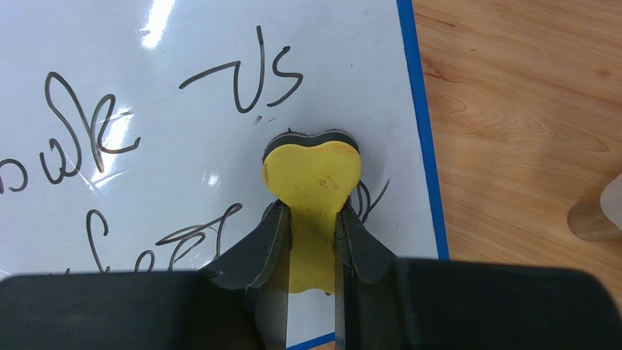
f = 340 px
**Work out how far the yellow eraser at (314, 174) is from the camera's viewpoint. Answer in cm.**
about 12.8cm

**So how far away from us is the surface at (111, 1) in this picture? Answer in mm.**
about 113mm

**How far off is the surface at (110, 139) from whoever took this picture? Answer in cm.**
about 13.5cm

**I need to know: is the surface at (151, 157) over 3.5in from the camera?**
yep

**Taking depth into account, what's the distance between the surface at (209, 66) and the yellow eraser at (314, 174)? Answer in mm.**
about 57mm

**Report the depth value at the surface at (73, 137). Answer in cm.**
about 13.2cm

